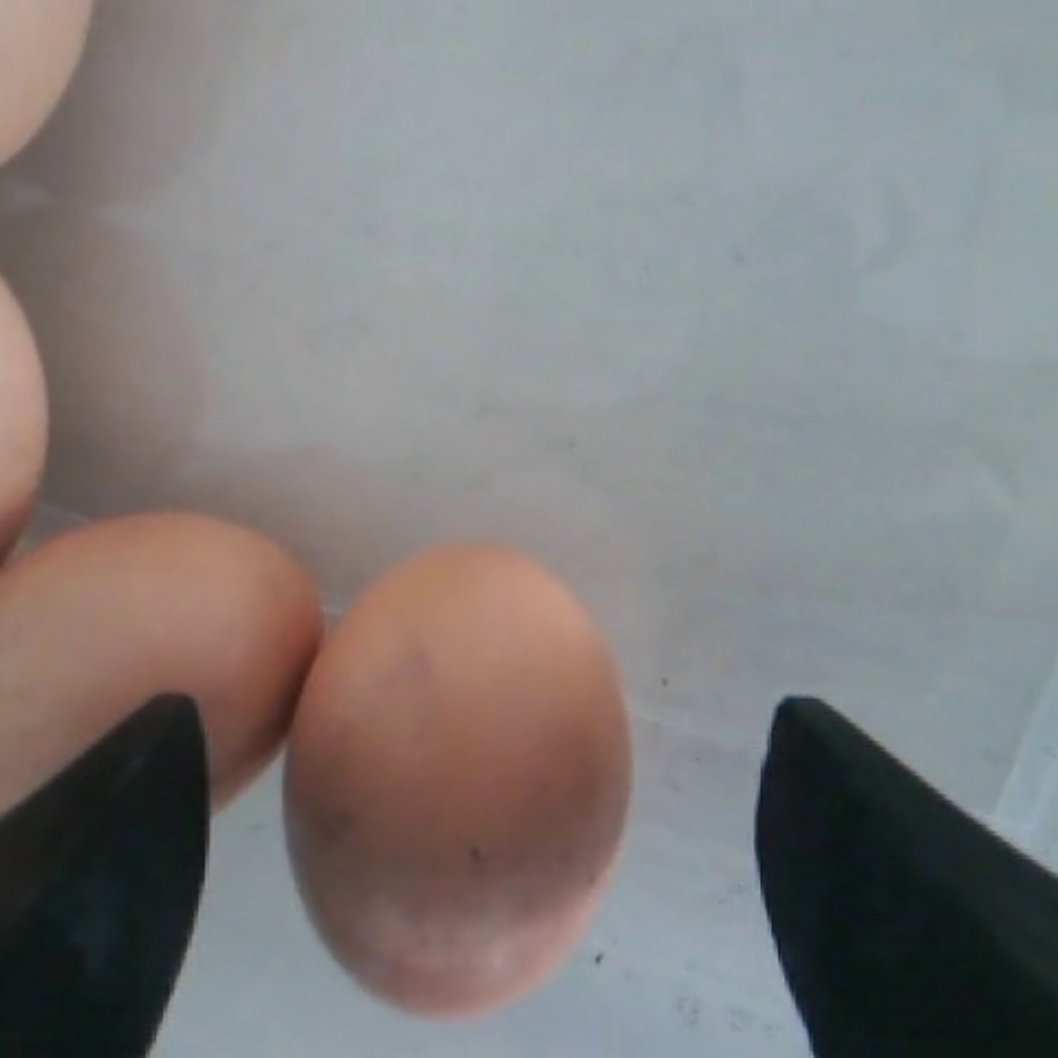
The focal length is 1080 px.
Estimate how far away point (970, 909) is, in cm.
7.8
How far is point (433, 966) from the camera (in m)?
0.120
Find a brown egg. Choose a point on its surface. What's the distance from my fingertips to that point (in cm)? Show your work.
Where the fingertips would meet: at (489, 772), depth ≈ 12.0 cm
Brown egg: at (457, 787), depth ≈ 11.7 cm
Ahead = object depth − fingertip depth = 11.7 − 12.0 = -0.3 cm
Right of the fingertips ≈ -0.3 cm
Down from the fingertips ≈ 0.1 cm
Distance = √(ahead² + right² + down²) = √((-0.3)² + (-0.3)² + 0.1²) = 0.4 cm
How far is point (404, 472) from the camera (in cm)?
16.0
